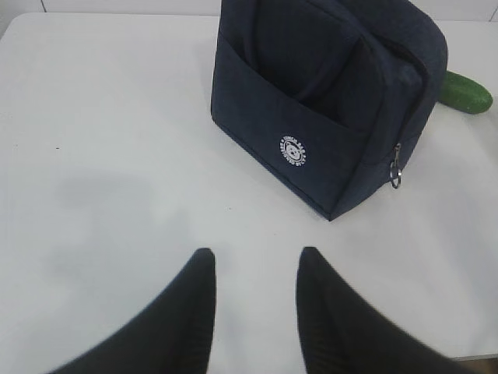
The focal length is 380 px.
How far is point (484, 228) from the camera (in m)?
0.415
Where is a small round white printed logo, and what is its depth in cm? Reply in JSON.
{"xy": [293, 150], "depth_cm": 38.1}
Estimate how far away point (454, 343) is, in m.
0.337
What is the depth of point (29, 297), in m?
0.339
